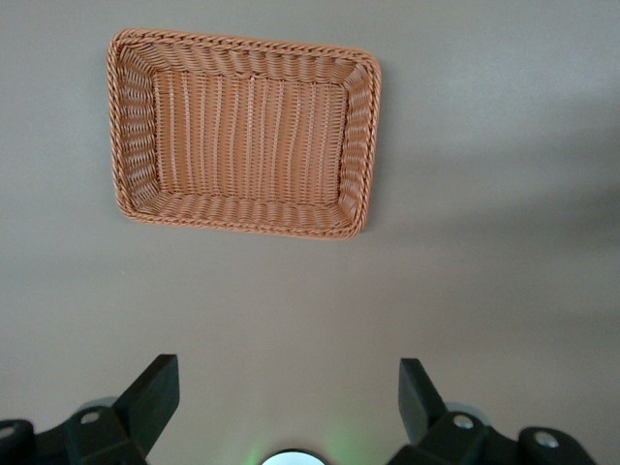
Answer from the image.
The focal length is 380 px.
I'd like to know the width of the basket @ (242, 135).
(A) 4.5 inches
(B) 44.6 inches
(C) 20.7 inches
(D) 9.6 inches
D
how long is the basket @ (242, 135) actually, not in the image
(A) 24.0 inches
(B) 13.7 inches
B
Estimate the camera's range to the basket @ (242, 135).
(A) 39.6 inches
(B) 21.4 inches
B
